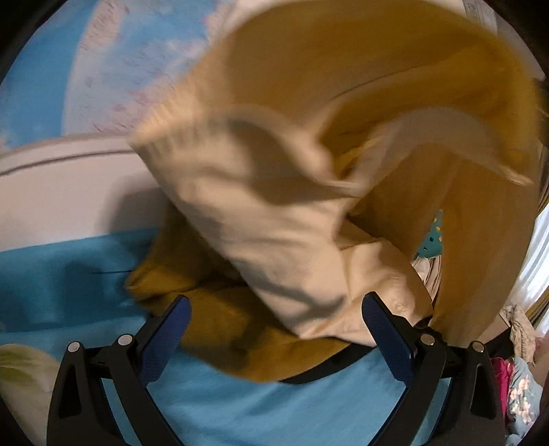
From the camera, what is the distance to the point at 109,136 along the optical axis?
0.198 metres

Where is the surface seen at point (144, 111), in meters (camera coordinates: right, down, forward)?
(-0.177, -0.168, 0.212)

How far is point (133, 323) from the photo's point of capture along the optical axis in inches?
6.71

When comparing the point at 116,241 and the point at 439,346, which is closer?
the point at 439,346

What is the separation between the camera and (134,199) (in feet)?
0.856

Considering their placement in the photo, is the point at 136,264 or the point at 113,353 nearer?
the point at 113,353

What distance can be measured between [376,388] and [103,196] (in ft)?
1.552

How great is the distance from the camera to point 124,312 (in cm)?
17.5

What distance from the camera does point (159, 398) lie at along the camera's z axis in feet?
0.391

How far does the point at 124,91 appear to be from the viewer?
17.5 centimetres

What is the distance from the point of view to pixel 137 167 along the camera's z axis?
25.1cm

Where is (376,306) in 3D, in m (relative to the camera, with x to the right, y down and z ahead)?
(0.049, 0.035, 0.090)

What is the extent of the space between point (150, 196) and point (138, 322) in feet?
0.609

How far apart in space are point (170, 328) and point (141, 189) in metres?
0.270

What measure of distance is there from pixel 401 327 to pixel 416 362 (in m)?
0.019

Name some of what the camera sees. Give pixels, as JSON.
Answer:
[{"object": "blue bedspread", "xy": [240, 412]}]

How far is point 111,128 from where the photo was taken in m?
0.194

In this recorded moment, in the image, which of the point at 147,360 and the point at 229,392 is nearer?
the point at 147,360
